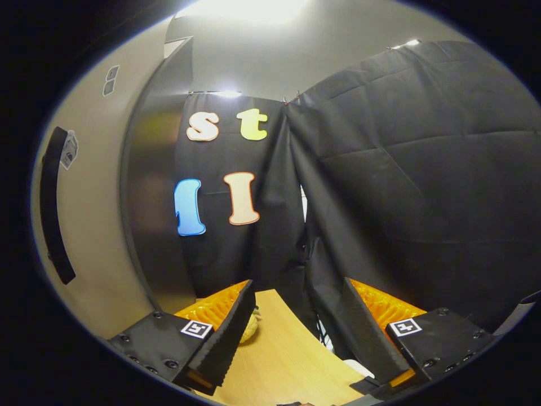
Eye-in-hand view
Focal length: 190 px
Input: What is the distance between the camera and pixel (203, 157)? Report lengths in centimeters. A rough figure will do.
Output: 90 centimeters.
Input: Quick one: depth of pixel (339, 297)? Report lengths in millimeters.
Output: 711 millimeters.
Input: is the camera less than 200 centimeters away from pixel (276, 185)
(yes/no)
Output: Yes.
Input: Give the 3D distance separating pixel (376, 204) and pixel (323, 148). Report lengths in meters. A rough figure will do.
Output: 0.40 meters.
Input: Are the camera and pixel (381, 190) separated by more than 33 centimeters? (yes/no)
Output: Yes.
